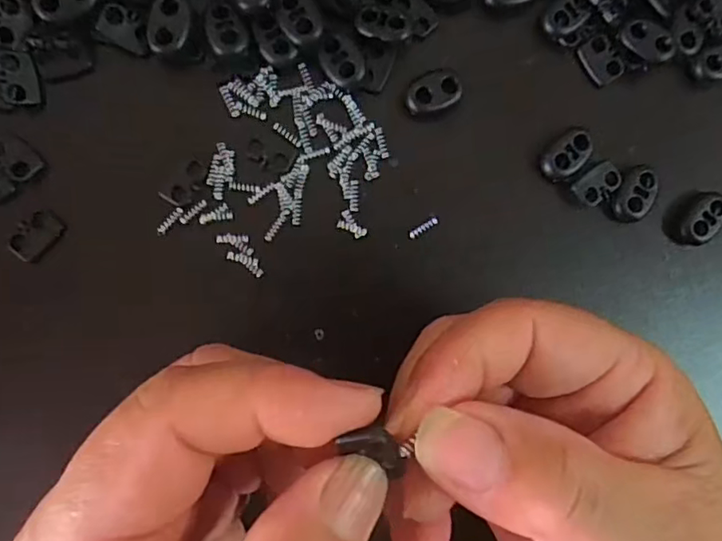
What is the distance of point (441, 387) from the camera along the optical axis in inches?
4.78

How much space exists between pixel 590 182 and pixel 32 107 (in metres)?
0.200

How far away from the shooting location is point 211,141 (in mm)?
208

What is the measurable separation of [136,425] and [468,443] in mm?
63

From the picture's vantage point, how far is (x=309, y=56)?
0.678 ft

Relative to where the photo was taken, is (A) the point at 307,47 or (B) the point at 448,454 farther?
(A) the point at 307,47

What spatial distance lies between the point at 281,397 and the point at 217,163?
119 mm

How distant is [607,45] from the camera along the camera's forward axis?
0.216 m

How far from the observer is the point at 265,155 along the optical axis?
209 millimetres

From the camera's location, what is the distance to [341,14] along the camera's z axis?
0.681 feet

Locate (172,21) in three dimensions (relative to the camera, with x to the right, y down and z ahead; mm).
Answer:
(-63, -84, 200)

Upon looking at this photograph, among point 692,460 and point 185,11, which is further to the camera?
point 185,11

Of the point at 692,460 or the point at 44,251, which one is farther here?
the point at 44,251

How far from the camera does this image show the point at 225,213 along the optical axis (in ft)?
0.682

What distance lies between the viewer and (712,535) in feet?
0.395

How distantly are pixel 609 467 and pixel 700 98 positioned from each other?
182 mm

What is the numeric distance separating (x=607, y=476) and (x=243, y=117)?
6.40 inches

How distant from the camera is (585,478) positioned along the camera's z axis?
0.111m

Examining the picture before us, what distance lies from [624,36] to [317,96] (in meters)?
0.115

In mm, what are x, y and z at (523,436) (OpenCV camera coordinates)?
(33, 33, 115)

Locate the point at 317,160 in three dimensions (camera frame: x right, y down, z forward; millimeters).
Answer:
(-15, -39, 211)
